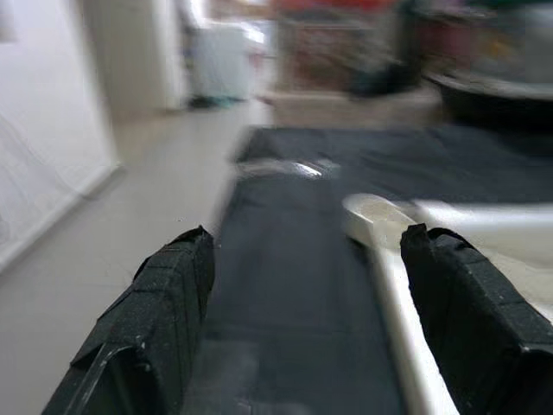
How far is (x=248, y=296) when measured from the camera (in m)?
0.343

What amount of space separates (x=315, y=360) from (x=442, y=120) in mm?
848

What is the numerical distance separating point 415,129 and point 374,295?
22.62 inches

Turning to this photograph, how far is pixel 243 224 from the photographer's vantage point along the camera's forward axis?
0.451m

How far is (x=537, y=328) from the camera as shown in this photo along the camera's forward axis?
0.061 m

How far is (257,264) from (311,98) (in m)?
0.779

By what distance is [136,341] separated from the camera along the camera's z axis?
0.197 ft

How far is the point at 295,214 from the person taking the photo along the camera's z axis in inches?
18.47

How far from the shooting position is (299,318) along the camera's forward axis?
321 millimetres

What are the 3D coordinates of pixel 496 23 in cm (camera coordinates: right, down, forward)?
(50.7, -42.1, 81.7)

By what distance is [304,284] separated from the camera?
360mm

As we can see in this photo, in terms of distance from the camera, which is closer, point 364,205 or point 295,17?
point 364,205

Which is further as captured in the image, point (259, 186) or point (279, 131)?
point (279, 131)

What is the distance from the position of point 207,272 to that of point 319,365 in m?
0.219

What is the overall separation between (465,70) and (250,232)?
0.801 metres

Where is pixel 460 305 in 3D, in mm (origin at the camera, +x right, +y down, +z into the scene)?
(38, 21, 74)

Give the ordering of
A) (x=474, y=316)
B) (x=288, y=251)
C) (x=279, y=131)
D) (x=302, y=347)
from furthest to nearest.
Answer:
(x=279, y=131) > (x=288, y=251) > (x=302, y=347) > (x=474, y=316)

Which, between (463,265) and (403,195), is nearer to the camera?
(463,265)

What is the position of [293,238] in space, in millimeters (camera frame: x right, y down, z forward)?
(18, 41, 426)

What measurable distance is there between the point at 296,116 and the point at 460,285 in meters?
1.052

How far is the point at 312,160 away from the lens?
62.4cm

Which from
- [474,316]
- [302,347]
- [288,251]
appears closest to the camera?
[474,316]

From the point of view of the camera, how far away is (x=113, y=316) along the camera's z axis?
0.216ft
